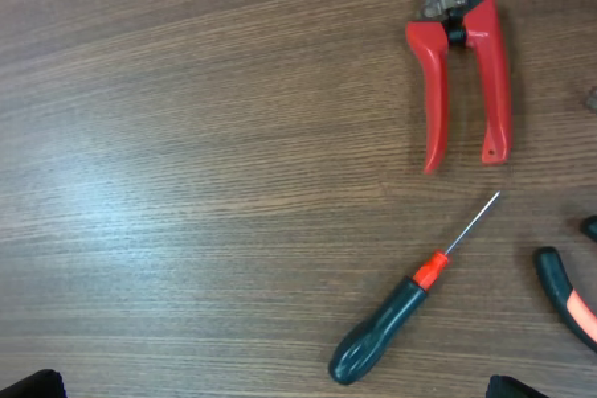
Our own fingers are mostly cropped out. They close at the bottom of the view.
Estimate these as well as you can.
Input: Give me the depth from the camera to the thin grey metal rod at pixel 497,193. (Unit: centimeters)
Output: 25.2
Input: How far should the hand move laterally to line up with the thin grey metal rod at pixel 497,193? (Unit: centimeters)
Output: 13.0 to the right
